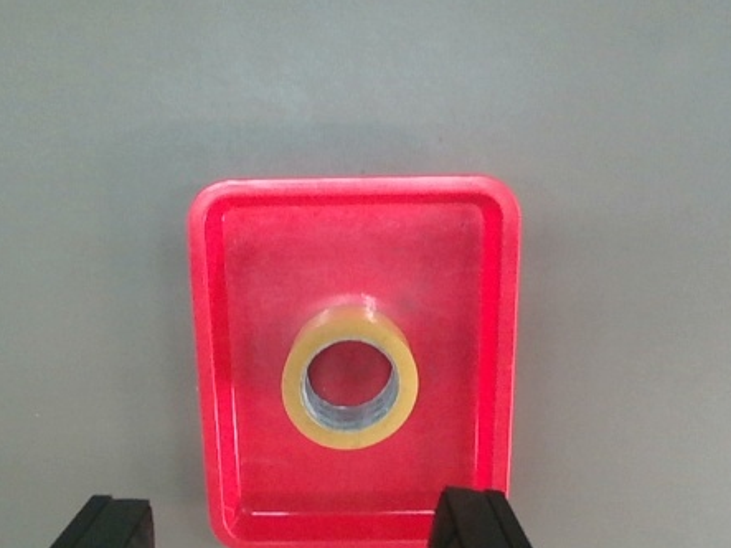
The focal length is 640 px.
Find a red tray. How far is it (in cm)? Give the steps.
Pixel: (405, 259)
Endpoints: (198, 364), (512, 364)
Size in the image = 512 - 198 = 314 px
Real size ~ 26.2 cm
Distance from the camera = focal length * real size / size in the image = 640 * 26.2 / 314 = 53.4 cm
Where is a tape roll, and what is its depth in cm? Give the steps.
Pixel: (330, 425)
Endpoints: (350, 307), (350, 448)
Size in the image = 448 - 307 = 141 px
Real size ~ 11.6 cm
Distance from the camera = focal length * real size / size in the image = 640 * 11.6 / 141 = 52.7 cm
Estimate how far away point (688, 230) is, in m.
0.531
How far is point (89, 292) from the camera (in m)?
0.556
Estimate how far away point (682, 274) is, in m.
0.540
